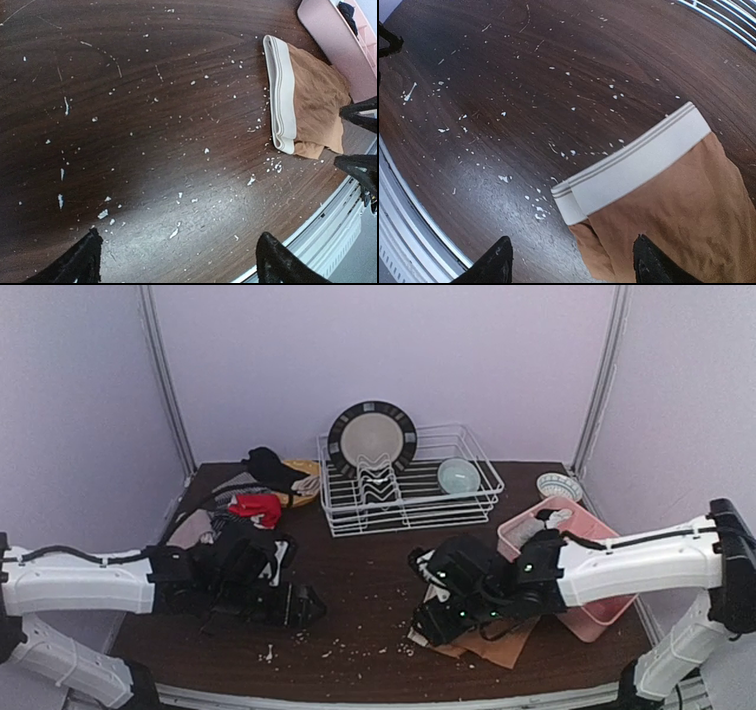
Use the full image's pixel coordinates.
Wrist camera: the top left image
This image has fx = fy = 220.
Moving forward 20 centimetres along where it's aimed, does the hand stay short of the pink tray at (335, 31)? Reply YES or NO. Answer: YES.
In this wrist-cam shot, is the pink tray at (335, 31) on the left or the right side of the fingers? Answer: Right.
